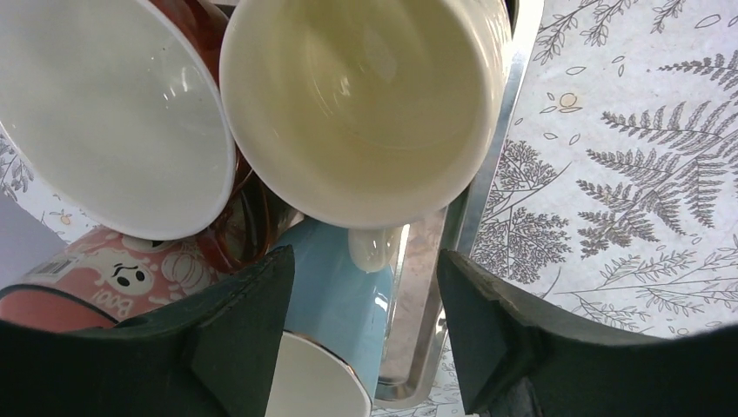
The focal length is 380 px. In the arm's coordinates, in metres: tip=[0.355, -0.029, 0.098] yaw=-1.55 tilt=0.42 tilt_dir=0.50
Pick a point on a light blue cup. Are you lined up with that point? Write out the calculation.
Light blue cup: at (329, 360)
Going straight down, the gripper lands at: (371, 243)
Gap right in the picture ≈ -0.010 m
Gap up in the picture ≈ -0.032 m
Picture right, in the arm's axes = (cos(yaw), sin(yaw)) = (cos(-1.55), sin(-1.55)) = (0.021, -1.000)
Picture up, in the arm's axes = (-sin(yaw), cos(yaw)) = (1.000, 0.021)
Move = gap right × picture right + gap up × picture up = -0.010 × (0.021, -1.000) + (-0.032) × (1.000, 0.021) = (-0.032, 0.009) m
New position = tip + move = (0.355, -0.029) + (-0.032, 0.009) = (0.323, -0.020) m
Length of the move = √((-0.032)² + 0.009²) = 0.033 m
Lined up (within 0.02 m)? 0.033 ≥ 0.02, so no
